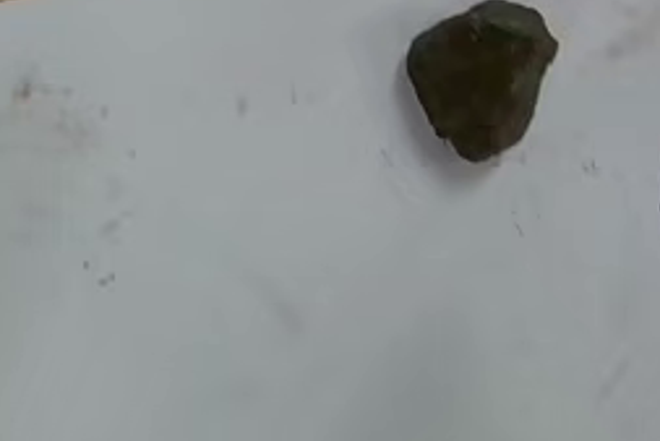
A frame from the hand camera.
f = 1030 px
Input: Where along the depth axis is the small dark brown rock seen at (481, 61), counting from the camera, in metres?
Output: 0.18m
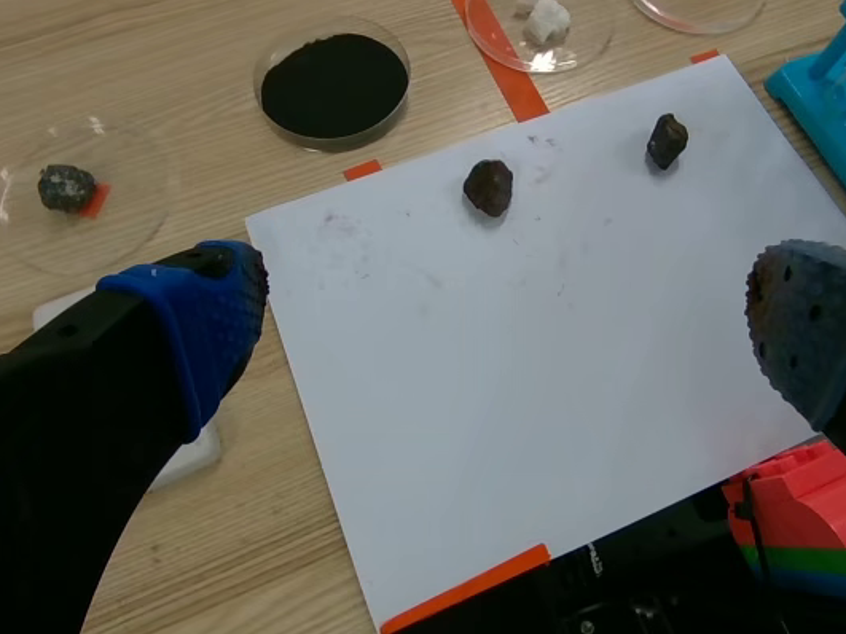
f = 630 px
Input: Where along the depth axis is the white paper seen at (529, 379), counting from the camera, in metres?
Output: 0.30m
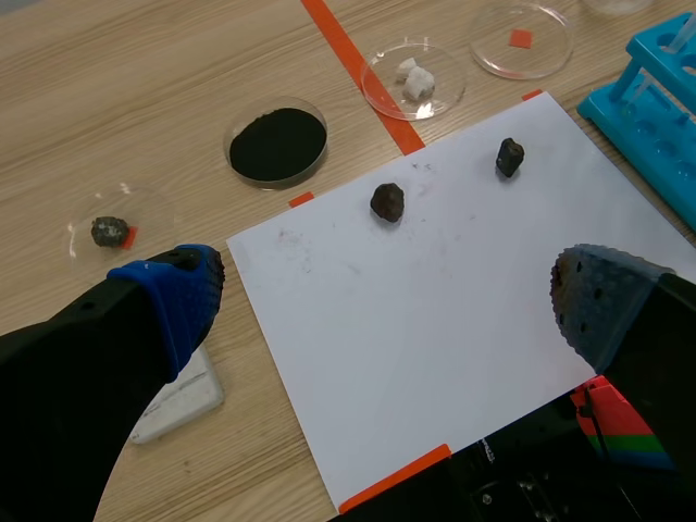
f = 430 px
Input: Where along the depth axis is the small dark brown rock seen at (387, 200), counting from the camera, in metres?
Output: 0.32m
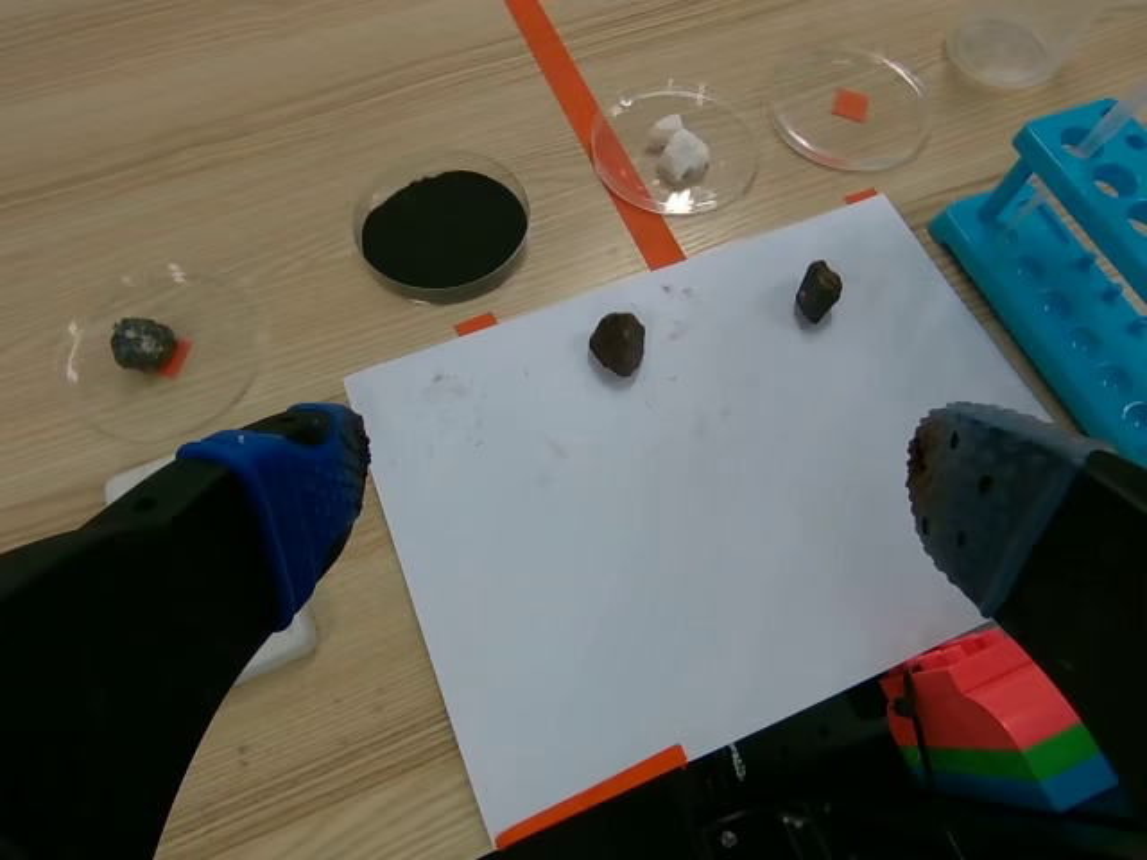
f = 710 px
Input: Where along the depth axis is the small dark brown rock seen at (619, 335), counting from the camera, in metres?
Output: 0.32m
